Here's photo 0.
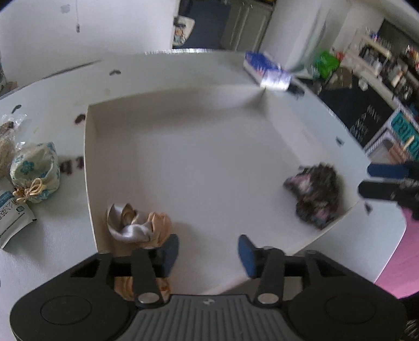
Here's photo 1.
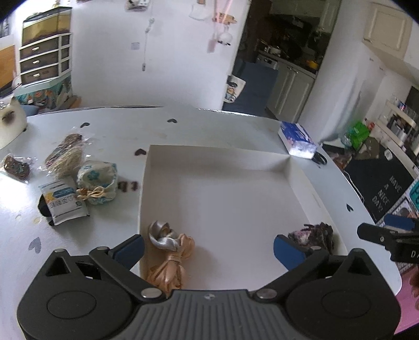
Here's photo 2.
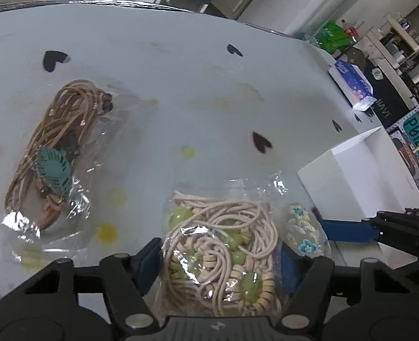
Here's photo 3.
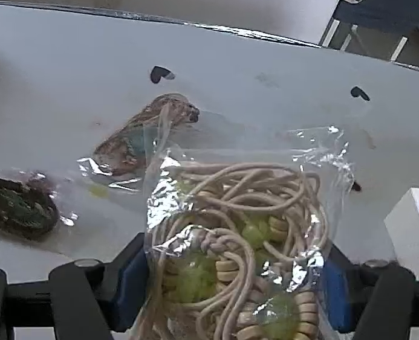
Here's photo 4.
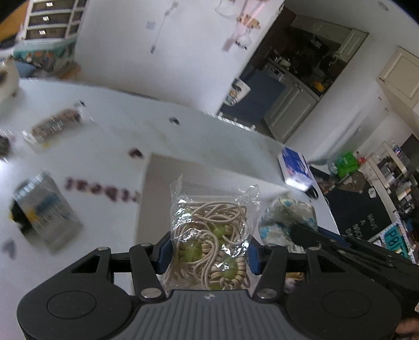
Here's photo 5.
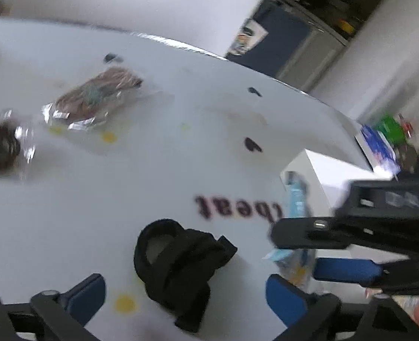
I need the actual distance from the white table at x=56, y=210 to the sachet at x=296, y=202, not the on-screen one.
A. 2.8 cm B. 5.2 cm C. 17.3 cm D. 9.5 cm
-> C.
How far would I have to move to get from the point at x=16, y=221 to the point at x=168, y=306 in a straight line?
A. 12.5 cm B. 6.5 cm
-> A.
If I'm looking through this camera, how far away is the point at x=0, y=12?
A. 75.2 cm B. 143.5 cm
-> A.
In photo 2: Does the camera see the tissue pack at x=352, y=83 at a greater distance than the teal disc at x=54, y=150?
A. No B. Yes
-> B.
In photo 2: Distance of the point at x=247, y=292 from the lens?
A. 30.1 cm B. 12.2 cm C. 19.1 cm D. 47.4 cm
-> B.
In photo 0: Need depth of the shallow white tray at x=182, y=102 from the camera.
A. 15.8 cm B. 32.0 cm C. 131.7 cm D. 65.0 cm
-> B.
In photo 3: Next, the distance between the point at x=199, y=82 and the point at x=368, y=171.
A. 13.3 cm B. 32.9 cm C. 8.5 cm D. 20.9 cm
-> D.
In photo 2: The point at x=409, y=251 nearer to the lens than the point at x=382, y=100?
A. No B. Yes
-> B.
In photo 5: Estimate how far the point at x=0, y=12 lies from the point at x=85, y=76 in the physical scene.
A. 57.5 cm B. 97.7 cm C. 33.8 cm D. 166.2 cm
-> B.
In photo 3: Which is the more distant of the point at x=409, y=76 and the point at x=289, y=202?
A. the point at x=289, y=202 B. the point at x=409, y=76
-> B.
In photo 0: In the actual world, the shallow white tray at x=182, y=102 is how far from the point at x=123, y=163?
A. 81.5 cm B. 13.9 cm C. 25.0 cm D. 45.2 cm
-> B.
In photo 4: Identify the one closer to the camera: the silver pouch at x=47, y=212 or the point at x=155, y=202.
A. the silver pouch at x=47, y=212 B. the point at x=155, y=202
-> A.
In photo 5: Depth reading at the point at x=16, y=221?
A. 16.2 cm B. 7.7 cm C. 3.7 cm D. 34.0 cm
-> A.
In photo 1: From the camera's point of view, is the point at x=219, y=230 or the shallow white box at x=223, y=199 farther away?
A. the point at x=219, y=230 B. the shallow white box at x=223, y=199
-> B.
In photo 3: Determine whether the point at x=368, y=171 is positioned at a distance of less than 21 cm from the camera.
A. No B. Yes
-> A.
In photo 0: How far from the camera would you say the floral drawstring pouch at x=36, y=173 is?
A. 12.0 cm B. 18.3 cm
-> B.
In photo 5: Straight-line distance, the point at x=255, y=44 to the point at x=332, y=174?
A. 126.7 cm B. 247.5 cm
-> A.
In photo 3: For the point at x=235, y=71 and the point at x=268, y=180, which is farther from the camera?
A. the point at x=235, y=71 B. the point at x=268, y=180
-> A.
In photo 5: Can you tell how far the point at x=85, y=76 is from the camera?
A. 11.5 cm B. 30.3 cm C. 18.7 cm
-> B.
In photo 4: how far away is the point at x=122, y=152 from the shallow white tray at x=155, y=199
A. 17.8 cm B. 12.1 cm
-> B.
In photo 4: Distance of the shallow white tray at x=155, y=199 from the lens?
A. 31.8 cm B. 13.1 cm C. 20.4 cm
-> A.
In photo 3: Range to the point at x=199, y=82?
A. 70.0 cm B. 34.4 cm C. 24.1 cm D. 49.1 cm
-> D.
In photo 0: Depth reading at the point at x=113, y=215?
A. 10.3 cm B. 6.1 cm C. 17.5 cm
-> C.
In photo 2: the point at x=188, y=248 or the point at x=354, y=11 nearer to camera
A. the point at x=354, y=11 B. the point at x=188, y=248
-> B.
